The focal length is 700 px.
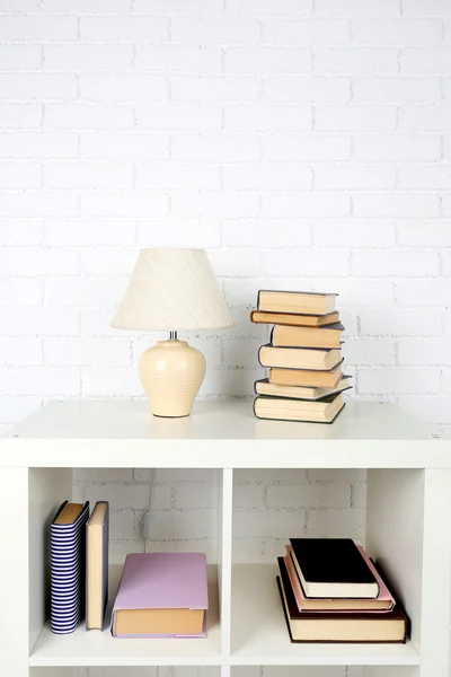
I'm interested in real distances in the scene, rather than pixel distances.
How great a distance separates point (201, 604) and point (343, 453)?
448 mm

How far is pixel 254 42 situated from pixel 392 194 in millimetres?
542

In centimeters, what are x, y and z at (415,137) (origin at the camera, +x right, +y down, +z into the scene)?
(50, -53, 185)

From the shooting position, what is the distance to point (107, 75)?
6.00 ft

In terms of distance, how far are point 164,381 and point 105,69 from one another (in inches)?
33.9

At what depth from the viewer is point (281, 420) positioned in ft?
5.16

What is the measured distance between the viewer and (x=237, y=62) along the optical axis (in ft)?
6.03

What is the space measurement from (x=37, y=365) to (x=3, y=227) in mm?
372

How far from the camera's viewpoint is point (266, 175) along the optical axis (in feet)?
6.07

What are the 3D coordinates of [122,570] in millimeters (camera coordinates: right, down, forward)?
(-263, 590, 1778)

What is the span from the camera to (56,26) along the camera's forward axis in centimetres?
182

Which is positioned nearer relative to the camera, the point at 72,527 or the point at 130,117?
the point at 72,527

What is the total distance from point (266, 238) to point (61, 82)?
0.67 metres

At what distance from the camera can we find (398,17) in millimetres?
1846

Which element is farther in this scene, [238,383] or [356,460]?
[238,383]

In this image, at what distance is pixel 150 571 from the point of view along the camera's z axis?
165cm

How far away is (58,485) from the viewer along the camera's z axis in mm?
1659

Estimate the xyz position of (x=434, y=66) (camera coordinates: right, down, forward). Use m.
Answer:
(0.55, -0.72, 1.85)

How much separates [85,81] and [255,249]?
0.62 meters

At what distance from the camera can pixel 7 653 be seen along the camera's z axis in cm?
139

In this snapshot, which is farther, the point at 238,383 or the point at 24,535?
the point at 238,383
